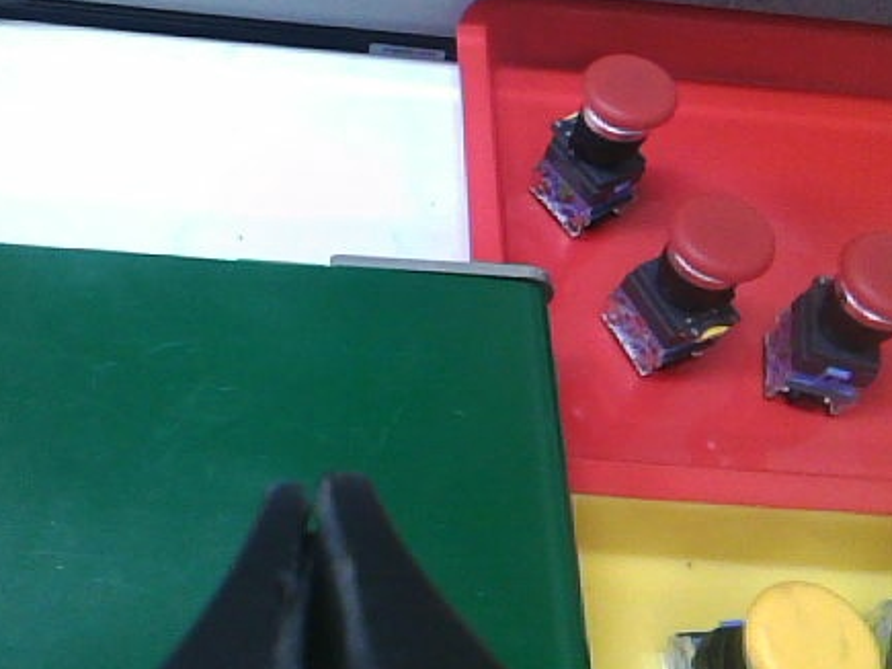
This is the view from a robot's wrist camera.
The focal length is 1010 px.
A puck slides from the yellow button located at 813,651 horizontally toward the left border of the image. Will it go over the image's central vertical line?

yes

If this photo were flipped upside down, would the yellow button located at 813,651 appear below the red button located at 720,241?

no

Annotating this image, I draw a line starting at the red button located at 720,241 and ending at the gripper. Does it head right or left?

left

